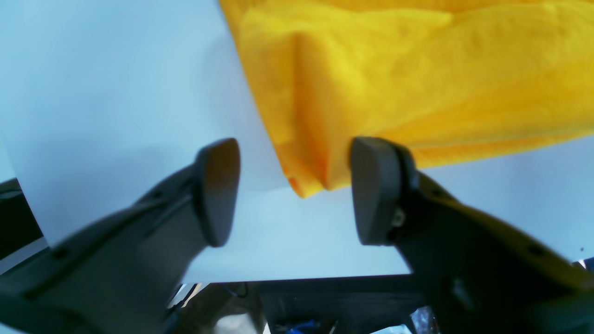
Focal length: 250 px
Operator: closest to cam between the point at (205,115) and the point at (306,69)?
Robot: The point at (306,69).
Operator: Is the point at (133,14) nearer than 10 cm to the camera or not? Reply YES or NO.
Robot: NO.
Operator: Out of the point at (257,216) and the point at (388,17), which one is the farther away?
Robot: The point at (257,216).
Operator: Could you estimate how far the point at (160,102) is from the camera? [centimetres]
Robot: Approximately 19.9 cm.
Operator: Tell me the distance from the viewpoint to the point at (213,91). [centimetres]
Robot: Approximately 18.4 cm.
